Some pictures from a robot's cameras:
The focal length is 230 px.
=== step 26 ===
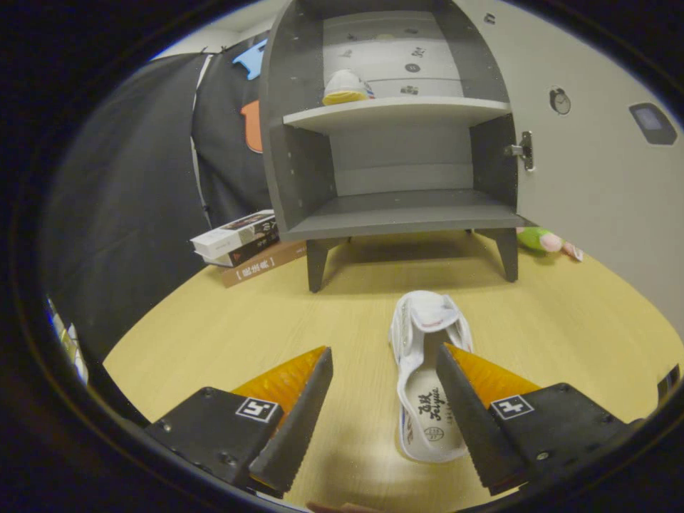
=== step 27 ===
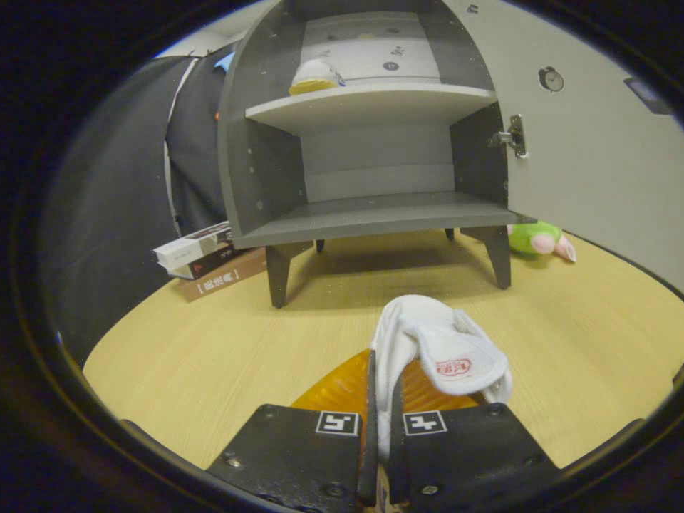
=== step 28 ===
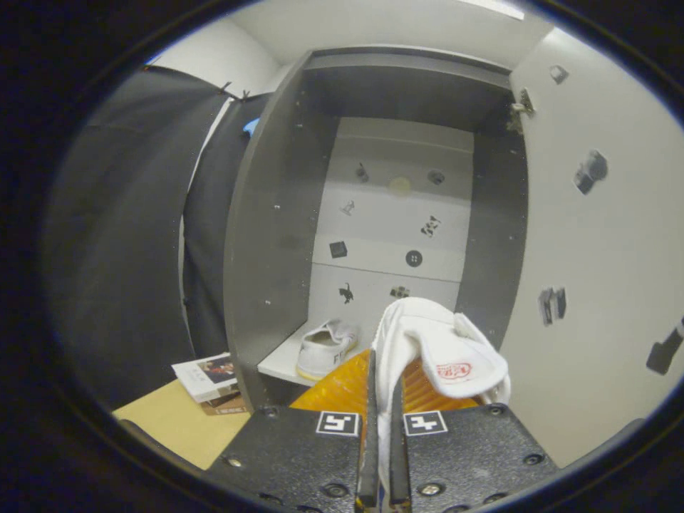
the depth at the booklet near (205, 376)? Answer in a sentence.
Looking through the camera, the booklet near (205, 376) is about 47.9 centimetres away.
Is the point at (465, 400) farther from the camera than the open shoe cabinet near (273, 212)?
No.
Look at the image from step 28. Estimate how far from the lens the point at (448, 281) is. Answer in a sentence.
The point at (448, 281) is at a depth of 48.8 centimetres.
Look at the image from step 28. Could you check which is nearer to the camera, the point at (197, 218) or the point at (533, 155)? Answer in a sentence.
Of the point at (197, 218) and the point at (533, 155), the camera is closer to the point at (533, 155).
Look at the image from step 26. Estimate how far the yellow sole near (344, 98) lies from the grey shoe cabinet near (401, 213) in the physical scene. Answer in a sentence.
From the grey shoe cabinet near (401, 213) to the yellow sole near (344, 98) it is 22.8 centimetres.
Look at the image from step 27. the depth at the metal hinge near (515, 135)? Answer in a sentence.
The z-distance from the camera to the metal hinge near (515, 135) is 17.8 centimetres.
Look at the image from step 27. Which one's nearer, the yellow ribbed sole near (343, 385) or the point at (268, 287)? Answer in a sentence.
Of the yellow ribbed sole near (343, 385) and the point at (268, 287), the shallower in depth is the yellow ribbed sole near (343, 385).
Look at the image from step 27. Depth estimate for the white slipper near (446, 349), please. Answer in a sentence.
The depth of the white slipper near (446, 349) is 11.4 centimetres.
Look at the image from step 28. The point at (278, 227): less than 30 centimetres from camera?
No.
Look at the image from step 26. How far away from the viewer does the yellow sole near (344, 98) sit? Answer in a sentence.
Measured from the camera, the yellow sole near (344, 98) is 26.5 centimetres away.
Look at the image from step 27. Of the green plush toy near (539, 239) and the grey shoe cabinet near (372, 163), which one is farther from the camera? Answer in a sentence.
Depth comparison of the grey shoe cabinet near (372, 163) and the green plush toy near (539, 239): the farther is the grey shoe cabinet.
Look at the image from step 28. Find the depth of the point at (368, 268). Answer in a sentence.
The photo places the point at (368, 268) at a depth of 52.4 centimetres.
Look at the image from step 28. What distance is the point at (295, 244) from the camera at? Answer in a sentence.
Along the camera's viewing axis, the point at (295, 244) is 44.1 centimetres out.
